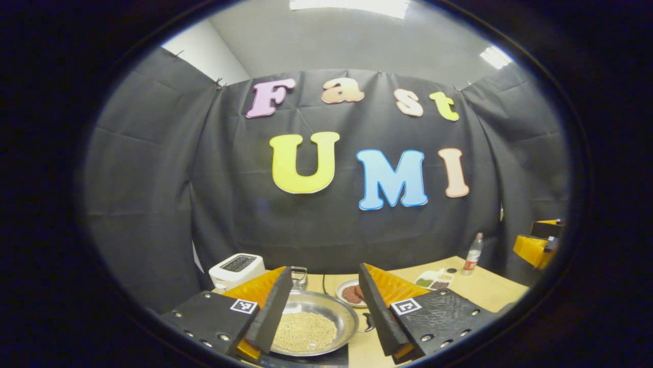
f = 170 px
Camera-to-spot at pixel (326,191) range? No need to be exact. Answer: approximately 76 centimetres
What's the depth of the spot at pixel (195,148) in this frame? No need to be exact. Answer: approximately 75 centimetres
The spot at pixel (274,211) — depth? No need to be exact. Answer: approximately 74 centimetres
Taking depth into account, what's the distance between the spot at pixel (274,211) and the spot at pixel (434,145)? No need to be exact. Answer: approximately 96 centimetres
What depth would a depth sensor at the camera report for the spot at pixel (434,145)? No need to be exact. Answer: approximately 77 centimetres
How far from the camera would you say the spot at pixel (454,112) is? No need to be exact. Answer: approximately 79 centimetres
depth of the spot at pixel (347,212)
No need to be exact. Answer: approximately 75 centimetres
